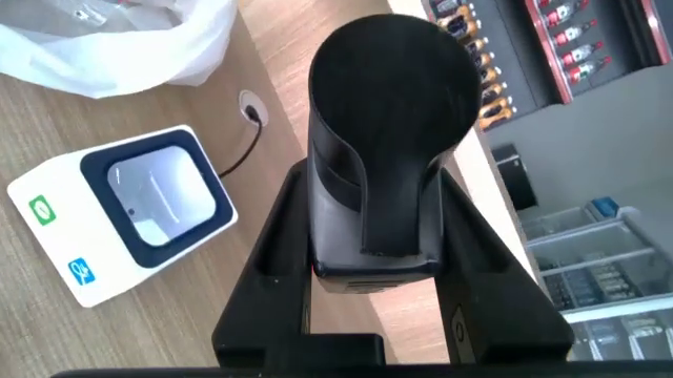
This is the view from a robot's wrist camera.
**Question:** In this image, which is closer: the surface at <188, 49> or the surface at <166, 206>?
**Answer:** The surface at <166, 206>

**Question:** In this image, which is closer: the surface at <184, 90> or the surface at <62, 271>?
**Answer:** The surface at <62, 271>

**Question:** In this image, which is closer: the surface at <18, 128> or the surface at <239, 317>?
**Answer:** The surface at <239, 317>

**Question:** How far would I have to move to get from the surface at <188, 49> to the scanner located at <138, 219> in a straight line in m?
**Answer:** 0.159 meters

